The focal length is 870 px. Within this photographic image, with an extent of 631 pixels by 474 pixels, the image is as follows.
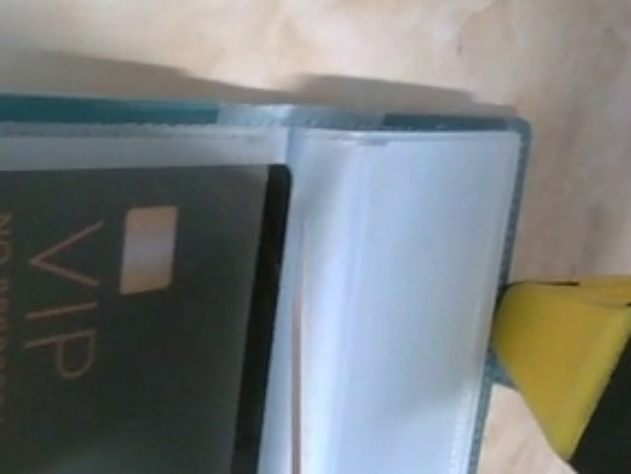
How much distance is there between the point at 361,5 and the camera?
15.2 centimetres

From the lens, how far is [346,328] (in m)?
0.155

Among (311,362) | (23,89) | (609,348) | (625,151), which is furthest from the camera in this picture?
(625,151)

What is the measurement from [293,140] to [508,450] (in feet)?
0.461

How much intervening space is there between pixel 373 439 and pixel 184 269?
0.066 meters

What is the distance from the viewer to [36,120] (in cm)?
10.2

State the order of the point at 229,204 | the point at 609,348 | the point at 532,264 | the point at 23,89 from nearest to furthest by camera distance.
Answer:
the point at 23,89, the point at 229,204, the point at 609,348, the point at 532,264

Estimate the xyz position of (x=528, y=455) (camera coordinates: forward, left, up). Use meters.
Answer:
(0.252, -0.062, -0.064)

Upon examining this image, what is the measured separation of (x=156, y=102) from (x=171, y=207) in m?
0.014

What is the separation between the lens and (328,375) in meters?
0.154

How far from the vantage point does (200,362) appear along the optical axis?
0.129m

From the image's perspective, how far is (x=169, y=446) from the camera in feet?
0.416

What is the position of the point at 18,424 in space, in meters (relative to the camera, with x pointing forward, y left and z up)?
(0.105, 0.037, -0.023)

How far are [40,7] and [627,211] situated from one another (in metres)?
0.212

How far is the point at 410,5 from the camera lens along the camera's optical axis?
0.532ft

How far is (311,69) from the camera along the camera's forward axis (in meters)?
0.144

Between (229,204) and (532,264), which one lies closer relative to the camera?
(229,204)

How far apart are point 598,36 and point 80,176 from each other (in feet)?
0.538

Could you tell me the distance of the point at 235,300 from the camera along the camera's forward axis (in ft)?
0.434

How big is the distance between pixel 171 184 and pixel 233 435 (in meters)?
0.044

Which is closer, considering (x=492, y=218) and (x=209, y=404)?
(x=209, y=404)

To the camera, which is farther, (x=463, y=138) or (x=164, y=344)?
(x=463, y=138)

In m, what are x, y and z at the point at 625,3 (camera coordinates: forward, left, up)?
(0.236, -0.082, 0.062)
